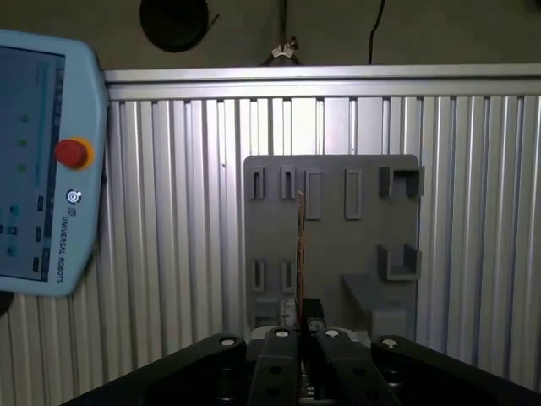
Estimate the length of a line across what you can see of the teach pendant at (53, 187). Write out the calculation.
Actual span ≈ 29.1 cm
Opposite edges: (53, 37), (53, 295)
Span in the image = 295 - 37 = 258 px
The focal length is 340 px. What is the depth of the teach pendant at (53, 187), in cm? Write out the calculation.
Depth = focal length * actual span / span in the image = 340 * 29.1 / 258 = 38.3 cm
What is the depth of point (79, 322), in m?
0.424
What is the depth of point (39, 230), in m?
0.386
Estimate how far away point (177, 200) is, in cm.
40.9
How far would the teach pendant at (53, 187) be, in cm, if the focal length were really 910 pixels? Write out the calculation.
Depth = focal length * actual span / span in the image = 910 * 29.1 / 258 = 102.6 cm
